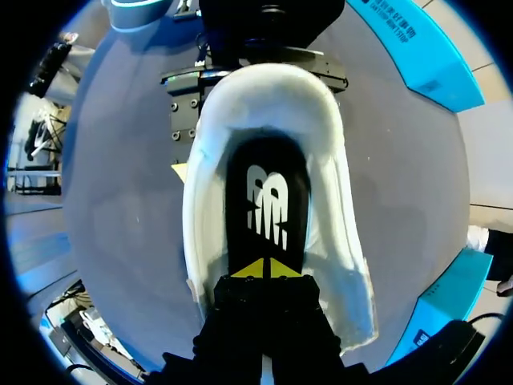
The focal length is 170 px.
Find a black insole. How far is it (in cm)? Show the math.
Location: (268, 182)
Edges: (225, 205), (308, 205)
Size in the image = 308 − 225 = 83 px
Actual size ≈ 5.6 cm
Distance = focal length × actual size / size in the image = 170 × 5.6 / 83 = 11.5 cm
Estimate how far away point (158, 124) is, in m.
0.141
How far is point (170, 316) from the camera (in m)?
0.151
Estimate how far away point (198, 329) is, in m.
0.155
